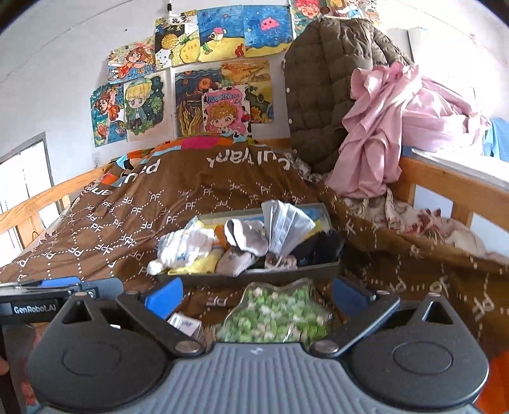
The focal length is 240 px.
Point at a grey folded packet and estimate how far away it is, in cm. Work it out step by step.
Location: (286, 229)
Edges: (288, 203), (289, 254)
Size in pixels = √((289 - 288)² + (254 - 203)²) = 51 px
Actual size ≈ 9.4 cm
Depth = focal length · actual size / size in pixels = 240 · 9.4 / 51 = 44.2 cm
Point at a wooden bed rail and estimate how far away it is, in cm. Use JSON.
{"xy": [445, 182], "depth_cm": 35.4}
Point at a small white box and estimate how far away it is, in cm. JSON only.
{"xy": [186, 323], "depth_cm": 32.2}
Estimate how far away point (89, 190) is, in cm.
80.2
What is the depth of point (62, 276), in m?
0.372
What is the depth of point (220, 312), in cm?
36.8
